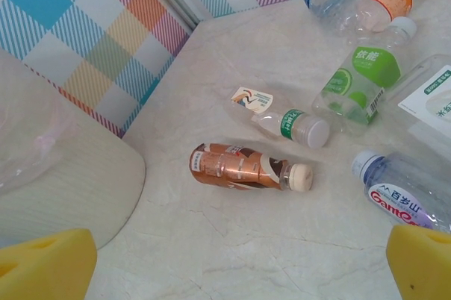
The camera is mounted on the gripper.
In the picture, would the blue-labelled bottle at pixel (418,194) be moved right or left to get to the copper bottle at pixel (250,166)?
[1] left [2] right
1
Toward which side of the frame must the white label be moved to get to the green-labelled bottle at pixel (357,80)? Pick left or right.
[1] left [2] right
1
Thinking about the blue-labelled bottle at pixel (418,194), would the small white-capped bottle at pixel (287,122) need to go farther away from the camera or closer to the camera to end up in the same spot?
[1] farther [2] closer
2
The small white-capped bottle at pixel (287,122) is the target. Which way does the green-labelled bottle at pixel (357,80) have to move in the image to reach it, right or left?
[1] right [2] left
2
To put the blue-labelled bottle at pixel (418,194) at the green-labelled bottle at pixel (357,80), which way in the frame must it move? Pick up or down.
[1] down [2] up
2
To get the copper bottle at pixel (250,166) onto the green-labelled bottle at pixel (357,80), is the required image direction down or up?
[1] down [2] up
2
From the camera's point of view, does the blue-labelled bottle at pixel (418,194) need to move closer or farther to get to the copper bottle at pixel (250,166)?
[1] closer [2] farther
2
